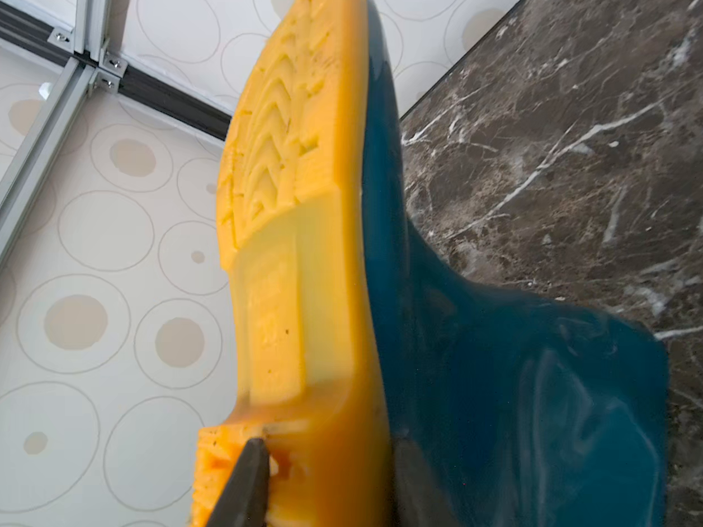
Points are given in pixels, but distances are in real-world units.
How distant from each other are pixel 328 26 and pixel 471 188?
32.2 centimetres

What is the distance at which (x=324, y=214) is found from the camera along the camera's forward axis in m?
0.105

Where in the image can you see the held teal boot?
(494,349)

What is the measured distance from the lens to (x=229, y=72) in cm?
53.5

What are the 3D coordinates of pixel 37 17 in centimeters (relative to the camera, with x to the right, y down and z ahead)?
(-40.4, -29.6, 44.5)

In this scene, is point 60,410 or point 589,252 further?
point 60,410

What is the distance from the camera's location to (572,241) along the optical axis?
31.3 cm

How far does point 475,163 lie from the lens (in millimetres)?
421

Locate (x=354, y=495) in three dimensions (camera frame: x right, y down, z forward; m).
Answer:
(0.000, 0.046, 0.082)

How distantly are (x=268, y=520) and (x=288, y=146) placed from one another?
93mm

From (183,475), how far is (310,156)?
42.5cm

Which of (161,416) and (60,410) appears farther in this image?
(161,416)

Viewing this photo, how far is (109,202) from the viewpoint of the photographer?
45.9 centimetres

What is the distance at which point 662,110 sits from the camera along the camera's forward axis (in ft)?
0.933

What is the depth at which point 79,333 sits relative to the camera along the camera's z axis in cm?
39.3

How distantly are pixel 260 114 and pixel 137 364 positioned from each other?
38.6 centimetres

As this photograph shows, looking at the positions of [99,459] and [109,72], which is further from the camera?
[109,72]

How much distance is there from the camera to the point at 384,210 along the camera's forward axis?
0.112m
